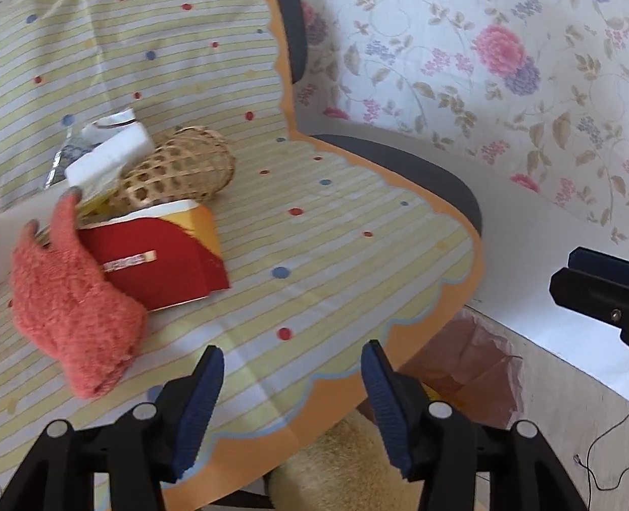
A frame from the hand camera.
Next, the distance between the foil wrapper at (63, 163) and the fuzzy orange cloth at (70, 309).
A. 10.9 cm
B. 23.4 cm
B

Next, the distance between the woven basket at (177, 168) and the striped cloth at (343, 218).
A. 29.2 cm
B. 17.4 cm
B

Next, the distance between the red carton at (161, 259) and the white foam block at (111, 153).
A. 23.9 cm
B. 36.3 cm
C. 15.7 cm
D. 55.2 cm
C

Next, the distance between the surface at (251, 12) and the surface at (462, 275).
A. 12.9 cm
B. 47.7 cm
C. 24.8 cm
B

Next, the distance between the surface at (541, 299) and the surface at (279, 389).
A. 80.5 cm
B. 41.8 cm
A

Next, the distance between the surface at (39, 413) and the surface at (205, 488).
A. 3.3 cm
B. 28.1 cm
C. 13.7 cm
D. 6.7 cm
C

